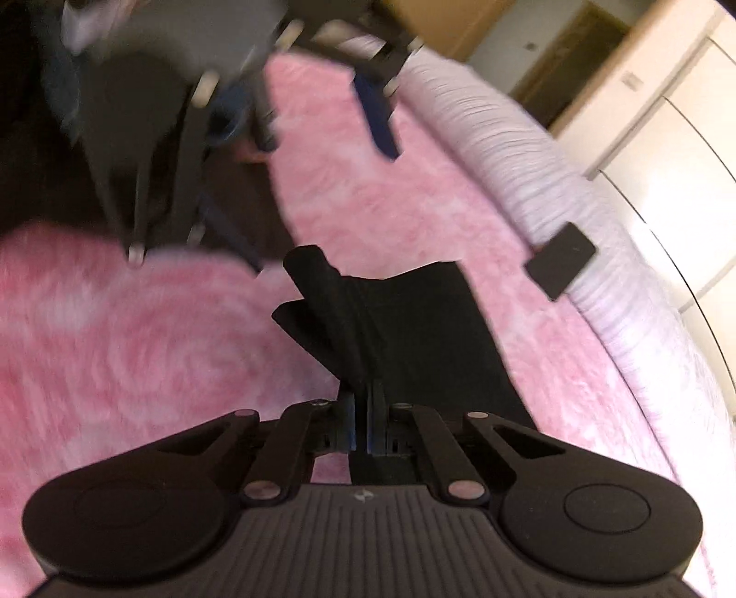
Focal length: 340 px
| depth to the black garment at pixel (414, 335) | 9.5 inches |
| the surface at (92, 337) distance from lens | 5.1 inches |
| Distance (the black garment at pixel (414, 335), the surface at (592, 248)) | 17.9 inches |
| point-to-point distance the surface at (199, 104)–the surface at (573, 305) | 23.0 inches |
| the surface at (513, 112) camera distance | 26.5 inches |
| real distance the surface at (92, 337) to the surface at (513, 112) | 34.8 inches |
